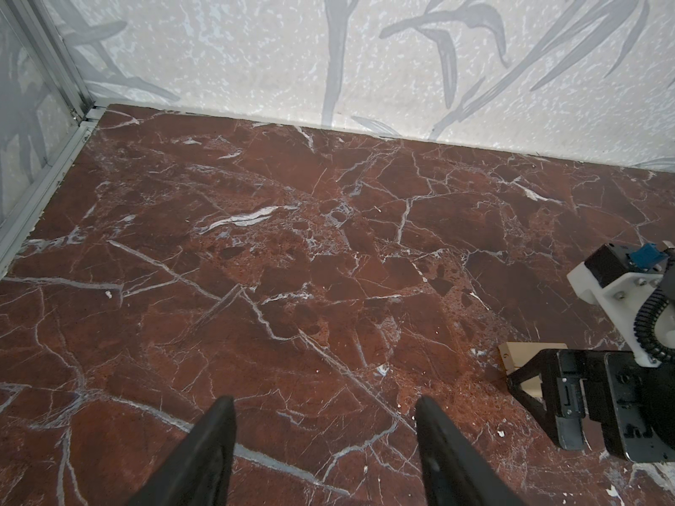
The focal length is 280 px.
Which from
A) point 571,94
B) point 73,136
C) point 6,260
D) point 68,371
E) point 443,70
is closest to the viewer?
point 68,371

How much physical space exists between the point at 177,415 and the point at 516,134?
666 mm

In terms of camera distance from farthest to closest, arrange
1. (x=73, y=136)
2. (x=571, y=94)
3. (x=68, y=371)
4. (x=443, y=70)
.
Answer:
(x=571, y=94) → (x=443, y=70) → (x=73, y=136) → (x=68, y=371)

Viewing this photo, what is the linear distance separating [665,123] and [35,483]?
99.6 centimetres

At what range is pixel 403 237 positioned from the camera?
1.258 ft

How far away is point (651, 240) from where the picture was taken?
47.6 centimetres

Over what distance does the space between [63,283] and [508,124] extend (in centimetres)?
69.0

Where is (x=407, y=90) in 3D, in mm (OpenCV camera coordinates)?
(115, -252, 473)

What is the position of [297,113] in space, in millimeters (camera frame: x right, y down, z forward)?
(-70, -225, 488)

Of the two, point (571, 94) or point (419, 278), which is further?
point (571, 94)

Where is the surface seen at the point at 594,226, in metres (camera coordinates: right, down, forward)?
(0.412, -0.040, 0.468)

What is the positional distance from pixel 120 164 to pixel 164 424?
306 millimetres

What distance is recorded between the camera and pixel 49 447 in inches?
8.25

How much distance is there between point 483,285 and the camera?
1.203ft

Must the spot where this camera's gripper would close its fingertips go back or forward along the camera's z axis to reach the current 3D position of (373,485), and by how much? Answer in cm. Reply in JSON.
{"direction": "forward", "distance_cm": 14.3}

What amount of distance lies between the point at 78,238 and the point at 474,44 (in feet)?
1.879

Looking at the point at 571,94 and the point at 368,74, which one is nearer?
the point at 368,74

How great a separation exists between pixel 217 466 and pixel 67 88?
557 mm

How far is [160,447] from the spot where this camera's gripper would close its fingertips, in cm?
21.1

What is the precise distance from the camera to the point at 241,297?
29.8 cm

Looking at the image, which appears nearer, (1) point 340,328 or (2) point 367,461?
(2) point 367,461

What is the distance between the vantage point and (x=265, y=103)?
1.550 ft

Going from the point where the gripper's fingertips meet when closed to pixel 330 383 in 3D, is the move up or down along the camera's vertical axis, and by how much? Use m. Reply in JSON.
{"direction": "down", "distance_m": 0.066}

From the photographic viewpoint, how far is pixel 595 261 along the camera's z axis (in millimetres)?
253

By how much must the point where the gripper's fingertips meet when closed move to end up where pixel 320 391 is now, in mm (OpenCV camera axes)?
(-12, 70, 172)

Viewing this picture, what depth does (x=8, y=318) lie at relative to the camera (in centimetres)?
24.7

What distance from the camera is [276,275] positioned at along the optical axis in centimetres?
31.9
